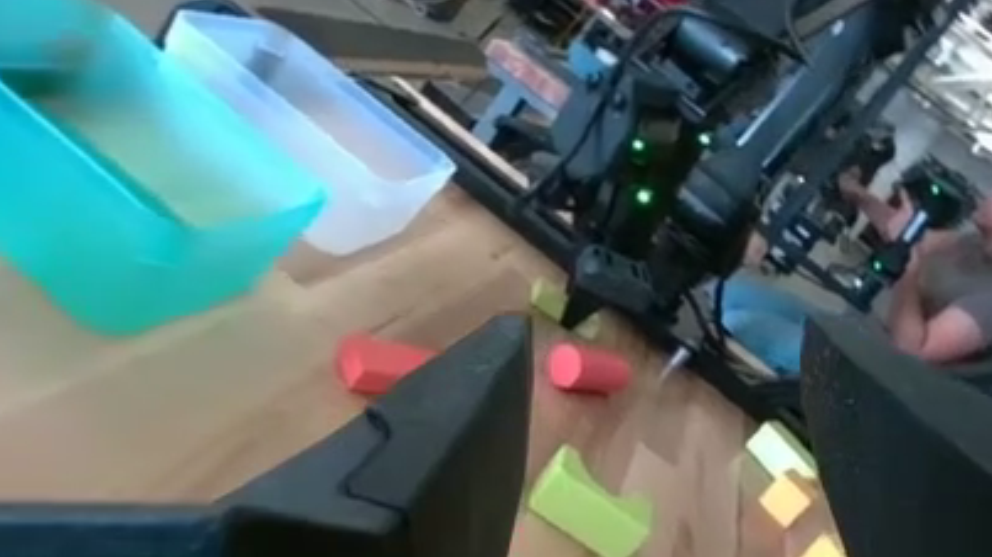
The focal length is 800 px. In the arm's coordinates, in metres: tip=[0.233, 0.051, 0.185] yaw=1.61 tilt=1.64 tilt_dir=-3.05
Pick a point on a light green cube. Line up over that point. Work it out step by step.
Light green cube: pixel (606, 518)
Where the gripper would land: below the picture
Gap right in the picture ≈ 0.118 m
Gap up in the picture ≈ 0.266 m
Picture right, in the arm's axes = (cos(yaw), sin(yaw)) = (cos(1.61), sin(1.61)) = (-0.039, 0.999)
Picture up, in the arm's axes = (-sin(yaw), cos(yaw)) = (-0.999, -0.039)
Move = gap right * picture right + gap up * picture up = 0.118 * (-0.039, 0.999) + 0.266 * (-0.999, -0.039) = (-0.270, 0.108) m
New position = tip + move = (0.233, 0.051) + (-0.270, 0.108) = (-0.037, 0.159) m
Distance to move = sqrt((-0.270)^2 + 0.108^2) = 0.291 m
Lined up already (within 0.02 m)? 0.291 >= 0.02, so no
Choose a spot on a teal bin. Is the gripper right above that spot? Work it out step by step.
Teal bin: pixel (124, 235)
Where the gripper would land: below the picture
Gap right in the picture ≈ -0.139 m
Gap up in the picture ≈ 0.202 m
Picture right, in the arm's axes = (cos(yaw), sin(yaw)) = (cos(1.61), sin(1.61)) = (-0.039, 0.999)
Picture up, in the arm's axes = (-sin(yaw), cos(yaw)) = (-0.999, -0.039)
Move = gap right * picture right + gap up * picture up = -0.139 * (-0.039, 0.999) + 0.202 * (-0.999, -0.039) = (-0.196, -0.147) m
New position = tip + move = (0.233, 0.051) + (-0.196, -0.147) = (0.037, -0.096) m
Distance to move = sqrt((-0.196)^2 + (-0.147)^2) = 0.245 m
Lined up (within 0.02 m)? 0.245 >= 0.02, so no
